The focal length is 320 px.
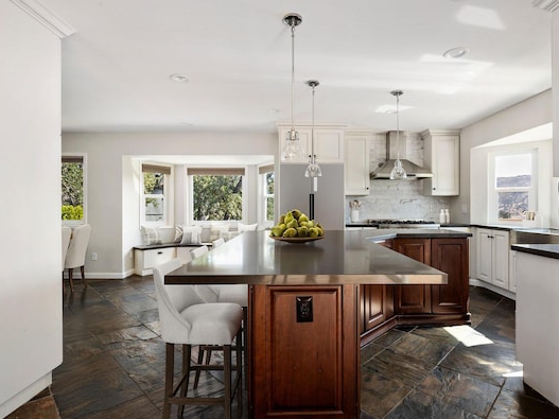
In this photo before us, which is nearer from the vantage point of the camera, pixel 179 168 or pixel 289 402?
pixel 289 402

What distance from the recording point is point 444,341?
2.77 m

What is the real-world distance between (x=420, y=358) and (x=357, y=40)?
252cm

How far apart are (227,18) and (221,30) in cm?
17

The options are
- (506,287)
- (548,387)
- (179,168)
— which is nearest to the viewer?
(548,387)

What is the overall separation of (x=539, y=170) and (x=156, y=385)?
4.98 metres

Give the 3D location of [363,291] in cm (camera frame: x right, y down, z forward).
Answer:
(73, 70, 272)

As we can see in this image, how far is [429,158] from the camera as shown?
17.2ft

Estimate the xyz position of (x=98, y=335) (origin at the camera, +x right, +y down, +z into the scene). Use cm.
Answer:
(-168, 118, 312)

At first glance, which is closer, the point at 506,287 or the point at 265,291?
the point at 265,291

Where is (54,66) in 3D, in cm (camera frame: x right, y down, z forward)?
(-153, -98, 230)

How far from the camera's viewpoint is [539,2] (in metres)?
1.85

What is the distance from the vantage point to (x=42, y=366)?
217 cm

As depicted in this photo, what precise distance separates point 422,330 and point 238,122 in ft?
12.1

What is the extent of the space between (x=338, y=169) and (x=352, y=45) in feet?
8.19

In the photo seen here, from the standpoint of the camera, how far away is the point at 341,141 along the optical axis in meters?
4.89

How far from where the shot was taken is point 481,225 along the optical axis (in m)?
4.47

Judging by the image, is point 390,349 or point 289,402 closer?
point 289,402

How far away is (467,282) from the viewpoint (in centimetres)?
319

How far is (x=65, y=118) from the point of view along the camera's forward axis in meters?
4.72

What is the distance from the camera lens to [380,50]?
2540mm

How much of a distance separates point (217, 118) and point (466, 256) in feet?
11.9

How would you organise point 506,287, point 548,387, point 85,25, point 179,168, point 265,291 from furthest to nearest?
point 179,168
point 506,287
point 85,25
point 548,387
point 265,291
